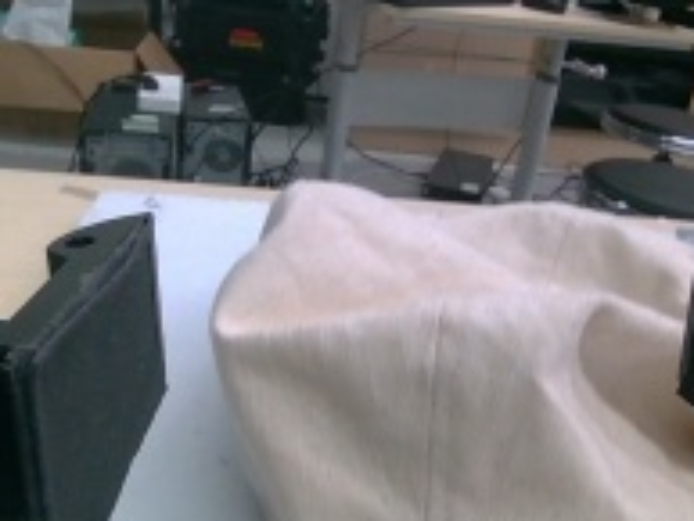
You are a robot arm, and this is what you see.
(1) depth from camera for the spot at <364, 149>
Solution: Around 2.76 m.
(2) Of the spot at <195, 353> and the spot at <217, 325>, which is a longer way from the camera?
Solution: The spot at <195, 353>.
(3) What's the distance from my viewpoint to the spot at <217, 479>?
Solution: Around 0.25 m.
